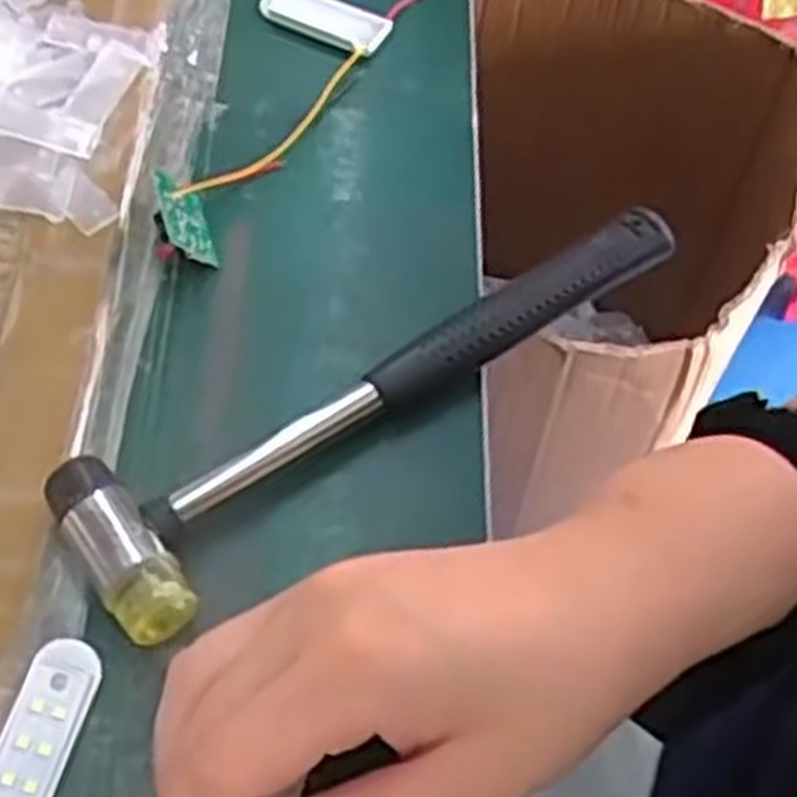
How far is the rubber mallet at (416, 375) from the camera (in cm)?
39.1
